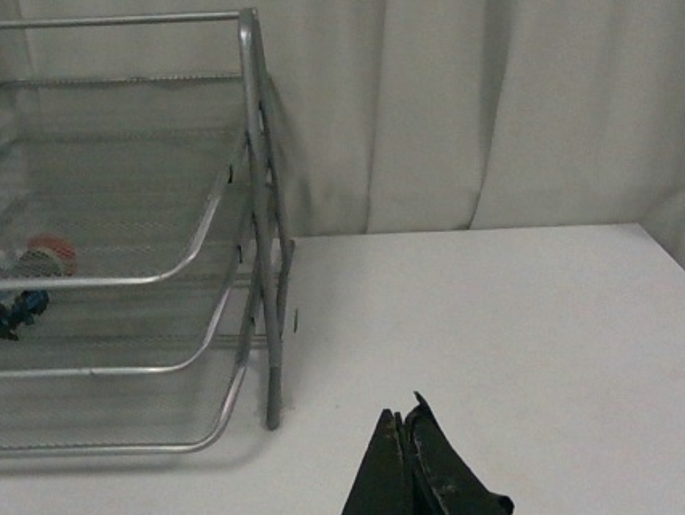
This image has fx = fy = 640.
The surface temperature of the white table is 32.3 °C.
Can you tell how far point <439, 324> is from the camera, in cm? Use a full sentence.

The distance between the lens and point <439, 324> is 57.3 cm.

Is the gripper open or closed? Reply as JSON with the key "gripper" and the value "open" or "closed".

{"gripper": "closed"}

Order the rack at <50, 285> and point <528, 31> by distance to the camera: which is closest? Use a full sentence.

In this photo, of the rack at <50, 285> and point <528, 31>, the one closer to the camera is the rack at <50, 285>.

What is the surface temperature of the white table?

The white table's surface temperature is 32.3 °C.

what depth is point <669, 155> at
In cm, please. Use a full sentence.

In camera coordinates, point <669, 155> has a depth of 68.8 cm.

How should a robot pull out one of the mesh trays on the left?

Grip the tray by its rounded metal front rim and pull it slowly and straight out, so the rack doesn't tip and the contents don't spill.

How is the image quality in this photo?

The photo is a bit soft and grainy, with dull, muted lighting.

